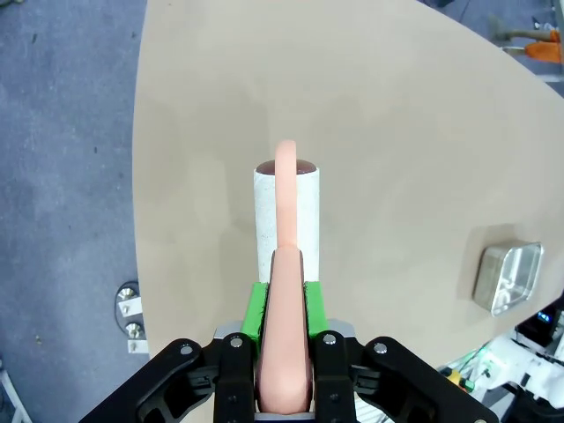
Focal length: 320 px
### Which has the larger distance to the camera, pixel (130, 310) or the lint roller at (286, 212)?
Pixel (130, 310).

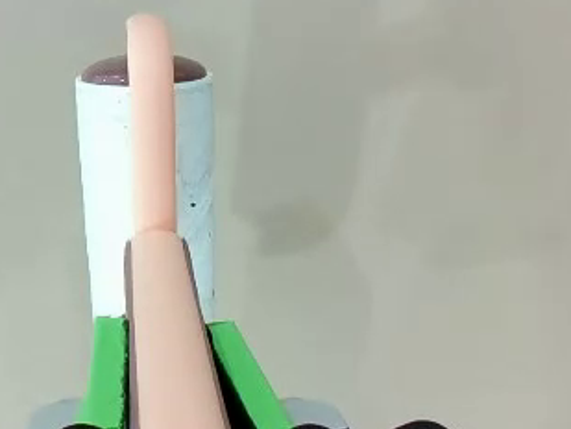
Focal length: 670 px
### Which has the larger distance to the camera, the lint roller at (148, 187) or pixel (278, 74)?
Pixel (278, 74).

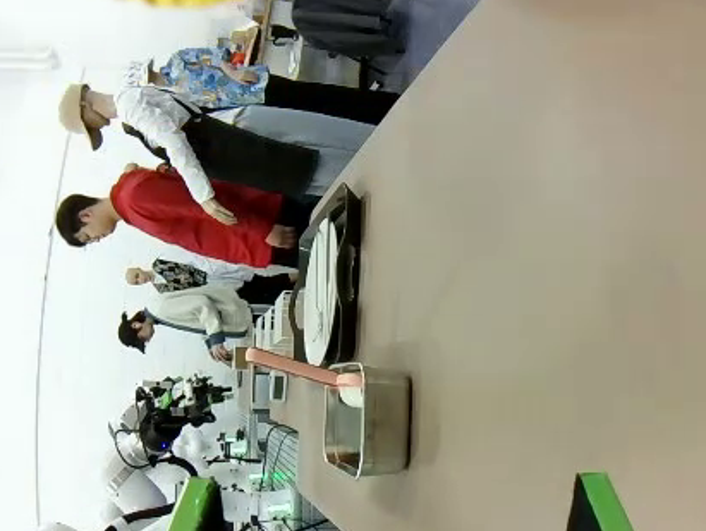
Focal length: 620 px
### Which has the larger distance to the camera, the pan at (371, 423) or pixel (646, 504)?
The pan at (371, 423).

